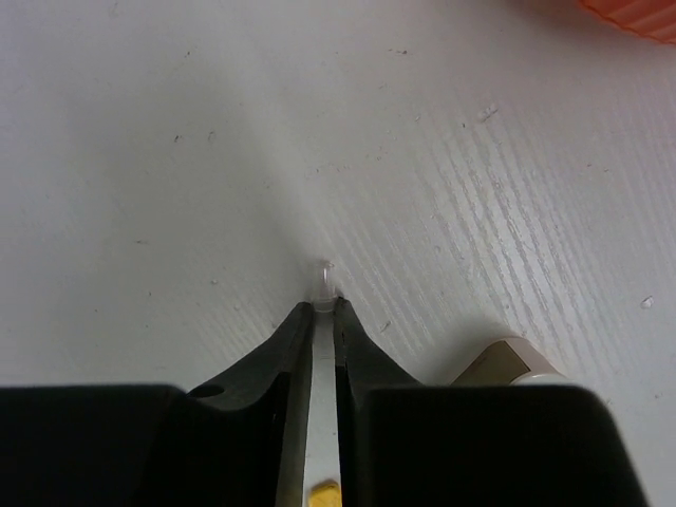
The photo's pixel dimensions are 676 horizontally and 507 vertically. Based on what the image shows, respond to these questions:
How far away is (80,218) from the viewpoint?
14.7 centimetres

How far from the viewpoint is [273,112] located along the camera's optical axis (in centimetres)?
13.8

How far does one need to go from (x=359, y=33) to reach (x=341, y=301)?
8.7 centimetres

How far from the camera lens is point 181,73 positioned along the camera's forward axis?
0.446 ft

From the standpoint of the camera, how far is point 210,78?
13.6cm

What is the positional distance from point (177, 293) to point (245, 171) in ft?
0.167

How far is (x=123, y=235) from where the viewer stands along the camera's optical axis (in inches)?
5.82

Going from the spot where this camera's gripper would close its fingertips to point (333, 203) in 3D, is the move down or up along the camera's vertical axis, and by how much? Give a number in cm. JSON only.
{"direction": "up", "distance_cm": 3.7}

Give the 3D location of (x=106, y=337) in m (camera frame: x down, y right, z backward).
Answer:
(0.031, -0.088, -0.156)

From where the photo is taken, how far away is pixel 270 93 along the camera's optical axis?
0.137 meters

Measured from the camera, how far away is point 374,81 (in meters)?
0.135

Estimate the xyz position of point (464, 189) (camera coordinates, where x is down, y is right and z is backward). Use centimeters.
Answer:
(-2.3, 4.2, -14.1)

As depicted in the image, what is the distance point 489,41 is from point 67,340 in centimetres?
18.3

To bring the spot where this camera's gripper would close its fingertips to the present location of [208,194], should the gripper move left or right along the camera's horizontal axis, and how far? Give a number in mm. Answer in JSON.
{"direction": "left", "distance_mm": 40}

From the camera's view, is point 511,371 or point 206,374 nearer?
point 511,371

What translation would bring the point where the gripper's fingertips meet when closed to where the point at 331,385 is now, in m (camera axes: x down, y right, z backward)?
(0.029, 0.002, -0.009)

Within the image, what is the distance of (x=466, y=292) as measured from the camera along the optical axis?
14.9cm

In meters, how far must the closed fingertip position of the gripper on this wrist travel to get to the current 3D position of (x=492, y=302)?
0.060

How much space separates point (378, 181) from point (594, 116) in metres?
0.073

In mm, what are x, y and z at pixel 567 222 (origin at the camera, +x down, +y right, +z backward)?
(-12, 78, -143)

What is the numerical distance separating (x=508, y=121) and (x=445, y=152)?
23mm

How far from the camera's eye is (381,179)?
0.464 feet

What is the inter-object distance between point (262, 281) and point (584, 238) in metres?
0.114
